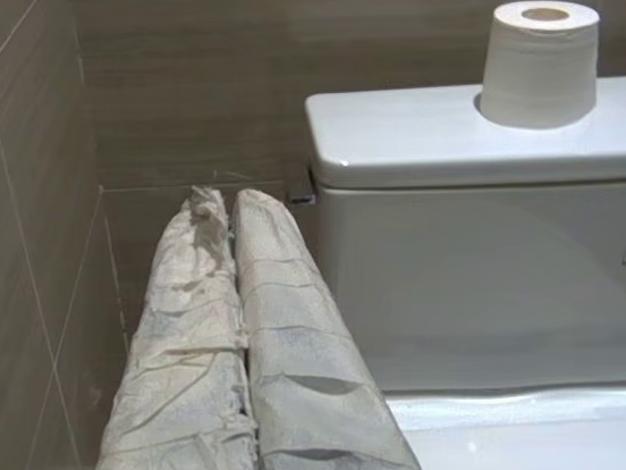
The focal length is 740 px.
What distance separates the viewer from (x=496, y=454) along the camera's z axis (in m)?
0.79

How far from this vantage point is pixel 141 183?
3.213 feet

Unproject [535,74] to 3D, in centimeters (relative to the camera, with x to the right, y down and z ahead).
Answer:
(19.5, -14.5, 72.7)

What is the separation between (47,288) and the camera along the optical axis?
26.89 inches

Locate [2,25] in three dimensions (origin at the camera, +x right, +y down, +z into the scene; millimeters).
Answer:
(-256, -175, 579)

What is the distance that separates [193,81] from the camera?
35.77 inches

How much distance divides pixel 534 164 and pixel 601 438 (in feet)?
0.98

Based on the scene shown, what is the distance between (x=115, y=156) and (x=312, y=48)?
0.28 metres

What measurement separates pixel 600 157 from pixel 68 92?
1.762 feet

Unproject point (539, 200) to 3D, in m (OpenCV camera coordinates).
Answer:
(0.201, -0.031, 0.734)

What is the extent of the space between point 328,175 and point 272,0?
270 millimetres

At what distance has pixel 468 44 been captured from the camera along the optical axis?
3.046 ft

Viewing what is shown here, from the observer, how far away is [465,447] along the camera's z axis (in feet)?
2.61

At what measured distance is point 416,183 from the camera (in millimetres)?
716

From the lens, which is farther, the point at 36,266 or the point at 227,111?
the point at 227,111

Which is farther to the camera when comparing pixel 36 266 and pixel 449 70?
pixel 449 70

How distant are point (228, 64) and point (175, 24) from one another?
8.1cm

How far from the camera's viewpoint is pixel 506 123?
2.503 ft

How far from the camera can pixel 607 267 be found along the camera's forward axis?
2.561ft

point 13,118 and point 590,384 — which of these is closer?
point 13,118

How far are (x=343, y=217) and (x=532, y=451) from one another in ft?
1.01
